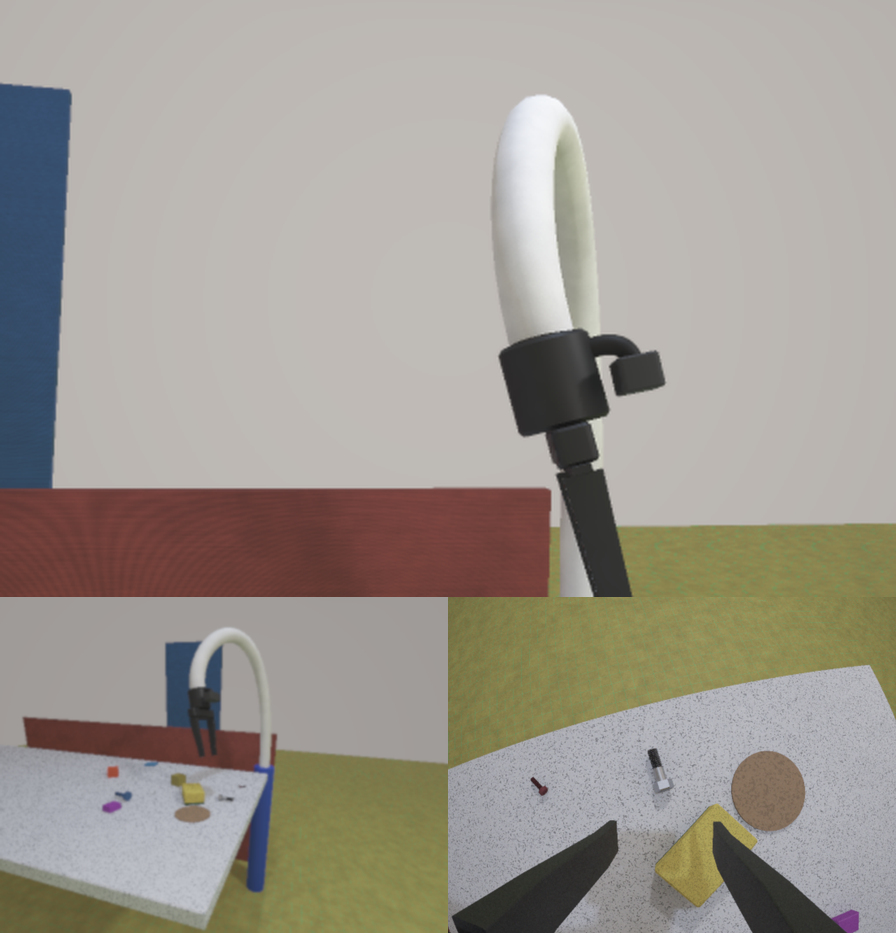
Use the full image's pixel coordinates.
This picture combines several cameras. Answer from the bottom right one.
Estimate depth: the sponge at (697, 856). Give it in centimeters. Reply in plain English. The sponge at (697, 856) sits 24.0 cm from the camera.
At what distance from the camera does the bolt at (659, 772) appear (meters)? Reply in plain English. From where the picture was taken, the bolt at (659, 772) is about 0.278 m away.
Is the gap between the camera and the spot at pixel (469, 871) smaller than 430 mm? Yep
